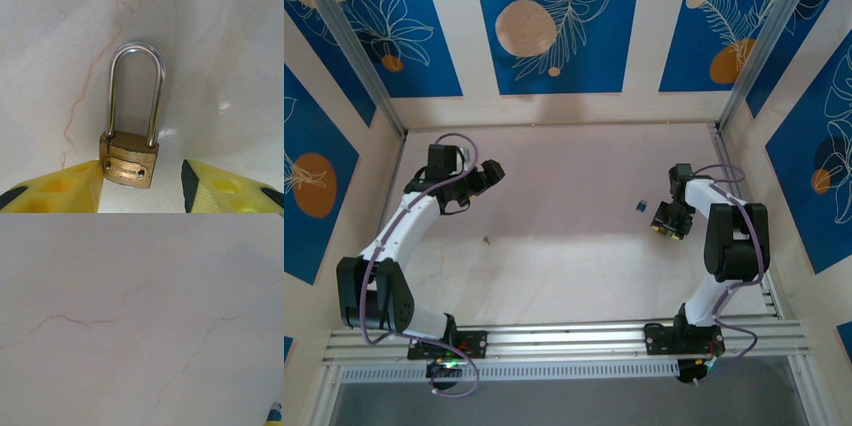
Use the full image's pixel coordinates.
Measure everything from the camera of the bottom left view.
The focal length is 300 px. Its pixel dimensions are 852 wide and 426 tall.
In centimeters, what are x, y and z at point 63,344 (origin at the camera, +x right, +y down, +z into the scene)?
(-7.1, 2.2, 26.2)

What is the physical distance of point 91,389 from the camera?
0.278 m

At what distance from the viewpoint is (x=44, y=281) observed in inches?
10.00

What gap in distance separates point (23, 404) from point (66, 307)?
0.092 metres

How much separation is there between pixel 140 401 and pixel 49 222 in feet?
0.658

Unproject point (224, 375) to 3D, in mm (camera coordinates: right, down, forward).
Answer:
(112, 77, 421)

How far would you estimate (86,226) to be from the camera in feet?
0.947

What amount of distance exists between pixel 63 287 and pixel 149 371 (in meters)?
0.133

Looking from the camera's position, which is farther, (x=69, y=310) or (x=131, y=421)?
(x=131, y=421)

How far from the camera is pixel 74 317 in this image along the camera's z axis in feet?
0.891

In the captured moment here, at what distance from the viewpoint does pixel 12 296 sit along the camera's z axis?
23.4 cm

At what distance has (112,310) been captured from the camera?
0.302 metres

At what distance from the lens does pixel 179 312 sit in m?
0.368

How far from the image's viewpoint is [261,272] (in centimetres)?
50.8

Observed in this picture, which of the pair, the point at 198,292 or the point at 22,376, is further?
the point at 198,292

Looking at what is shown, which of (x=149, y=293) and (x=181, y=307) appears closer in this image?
(x=149, y=293)

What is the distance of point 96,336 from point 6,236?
120 mm

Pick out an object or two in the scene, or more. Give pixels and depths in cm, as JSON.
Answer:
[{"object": "table", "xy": [105, 297], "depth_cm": 29.7}]
